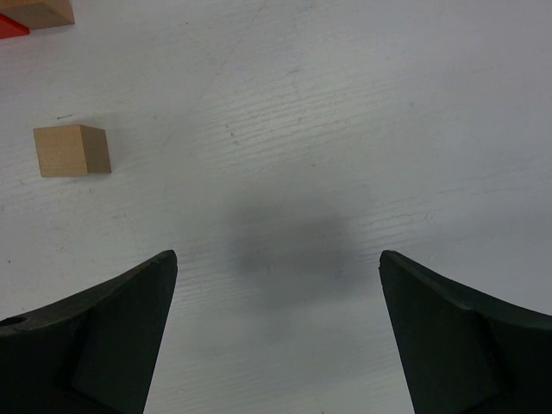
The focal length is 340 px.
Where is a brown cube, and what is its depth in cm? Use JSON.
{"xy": [72, 150], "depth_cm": 16.7}
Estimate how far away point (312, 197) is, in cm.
19.0
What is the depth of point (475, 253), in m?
0.191
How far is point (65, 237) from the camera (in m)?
0.197
